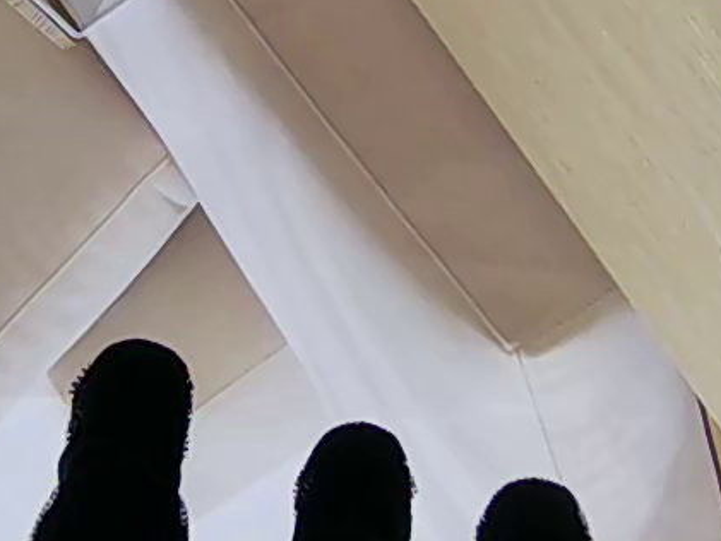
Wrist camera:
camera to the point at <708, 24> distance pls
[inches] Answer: 9.1 inches
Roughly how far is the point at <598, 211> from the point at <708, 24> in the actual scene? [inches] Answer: 5.3 inches
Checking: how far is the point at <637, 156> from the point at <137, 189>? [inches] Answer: 12.1 inches
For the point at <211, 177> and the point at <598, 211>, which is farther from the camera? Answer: the point at <211, 177>
